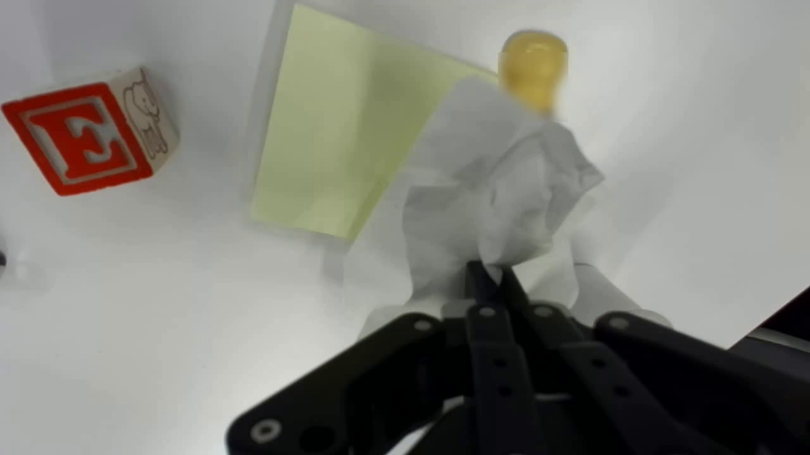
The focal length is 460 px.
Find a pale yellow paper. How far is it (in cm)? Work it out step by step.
Position in the image: (367, 83)
Opposite edges: (328, 234), (396, 40)
Span in the image = √((396 - 328)² + (234 - 40)²) = 206 px
True span ≈ 7.8 cm
Depth = focal length × true span / span in the image = 460 × 7.8 / 206 = 17.4 cm
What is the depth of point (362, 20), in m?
0.16
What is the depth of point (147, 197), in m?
0.18
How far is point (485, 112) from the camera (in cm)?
14.6
